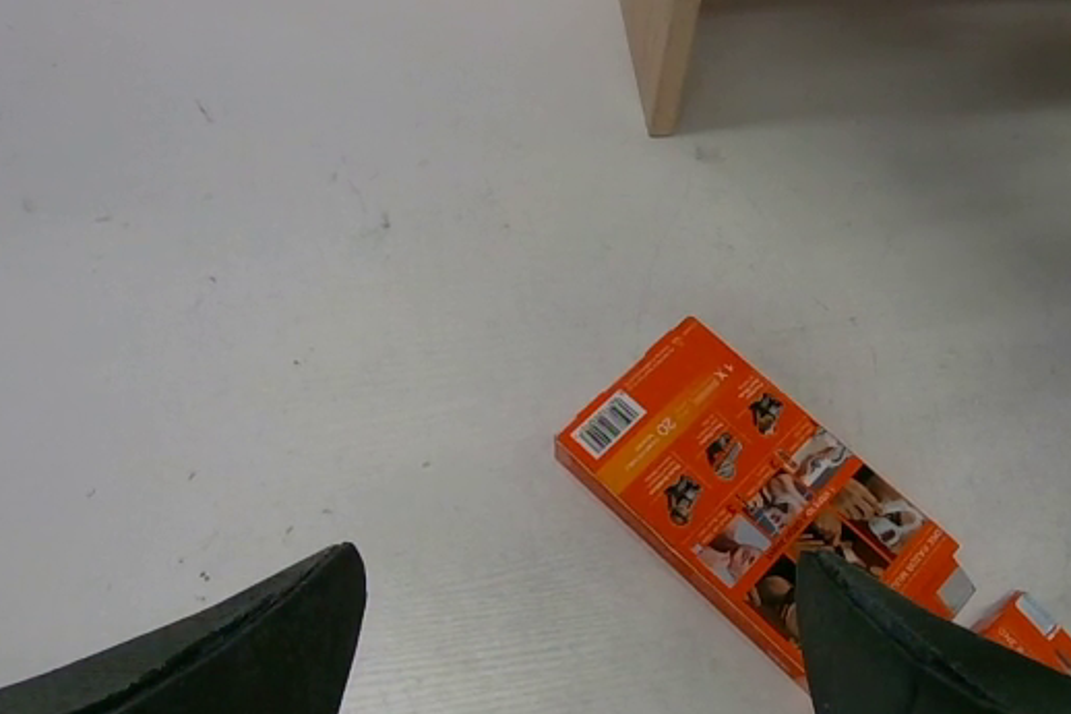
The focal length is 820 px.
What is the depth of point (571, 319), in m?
0.437
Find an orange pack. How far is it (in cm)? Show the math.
Position in the image: (693, 448)
Edge pixels: (697, 588), (836, 438)
Size in pixels = sqrt((836 - 697)^2 + (588 - 438)^2) = 205 px
Physical size: about 10.2 cm
Distance from the camera = focal length * physical size / size in pixels = 820 * 10.2 / 205 = 40.8 cm
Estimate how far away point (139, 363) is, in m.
0.408
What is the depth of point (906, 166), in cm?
49.3
